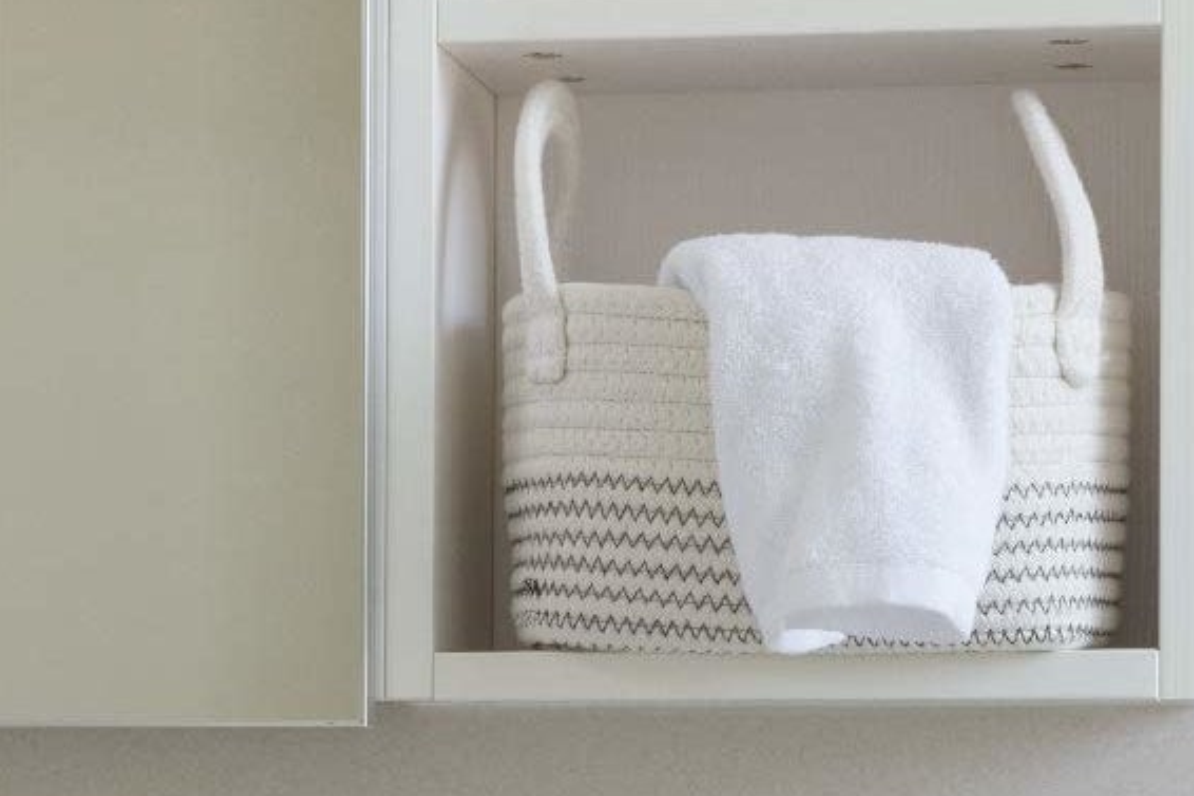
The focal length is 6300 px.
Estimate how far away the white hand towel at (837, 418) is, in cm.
227.4
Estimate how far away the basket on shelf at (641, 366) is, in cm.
232.5
